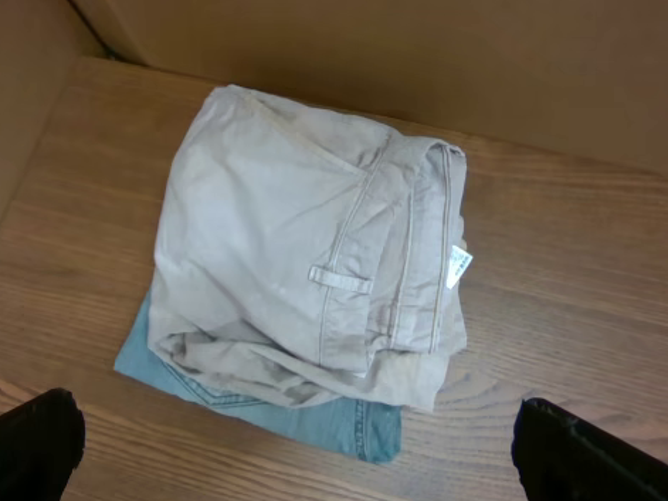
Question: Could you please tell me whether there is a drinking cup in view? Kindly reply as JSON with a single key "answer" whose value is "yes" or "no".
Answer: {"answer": "no"}

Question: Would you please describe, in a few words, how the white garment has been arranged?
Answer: folded into a bundle

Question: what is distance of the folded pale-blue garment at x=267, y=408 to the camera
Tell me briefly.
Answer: Estimated at 0.394 m.

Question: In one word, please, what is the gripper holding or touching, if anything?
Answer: Nothing

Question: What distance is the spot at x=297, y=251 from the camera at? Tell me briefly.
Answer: I'd say 0.399 m.

